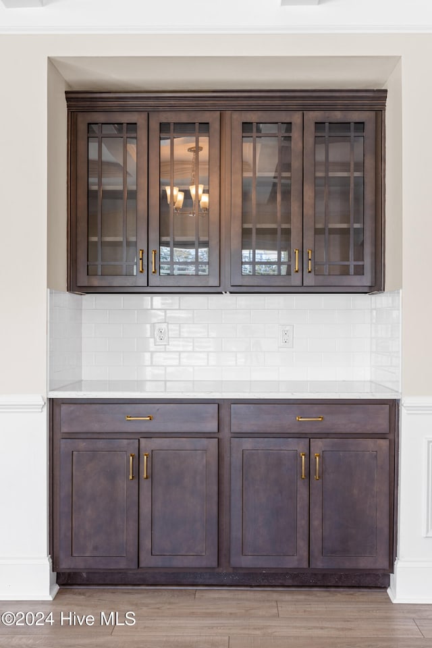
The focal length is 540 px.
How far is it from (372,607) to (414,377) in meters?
1.05

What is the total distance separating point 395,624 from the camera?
2.29m

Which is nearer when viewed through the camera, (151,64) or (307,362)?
(151,64)

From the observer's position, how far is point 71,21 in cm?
247

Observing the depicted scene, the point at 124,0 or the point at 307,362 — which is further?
the point at 307,362

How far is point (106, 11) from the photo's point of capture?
247cm

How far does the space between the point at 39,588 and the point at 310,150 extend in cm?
246

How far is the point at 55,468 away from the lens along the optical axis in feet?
8.39

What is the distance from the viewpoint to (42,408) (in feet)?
8.29

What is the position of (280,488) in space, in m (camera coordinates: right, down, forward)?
(0.30, 0.77, 2.53)

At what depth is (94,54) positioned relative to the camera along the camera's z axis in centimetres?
247

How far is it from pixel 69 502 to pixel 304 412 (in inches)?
46.5

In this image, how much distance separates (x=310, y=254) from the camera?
8.96 feet

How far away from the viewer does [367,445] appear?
2.54m

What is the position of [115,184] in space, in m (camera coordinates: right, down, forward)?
(-0.51, -0.71, 2.77)

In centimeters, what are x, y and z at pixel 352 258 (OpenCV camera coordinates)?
(69, -33, 275)

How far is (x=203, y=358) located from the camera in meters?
3.10

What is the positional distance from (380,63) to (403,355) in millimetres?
1362

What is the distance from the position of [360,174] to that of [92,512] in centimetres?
211

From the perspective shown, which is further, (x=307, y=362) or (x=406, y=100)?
(x=307, y=362)

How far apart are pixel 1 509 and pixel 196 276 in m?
1.44
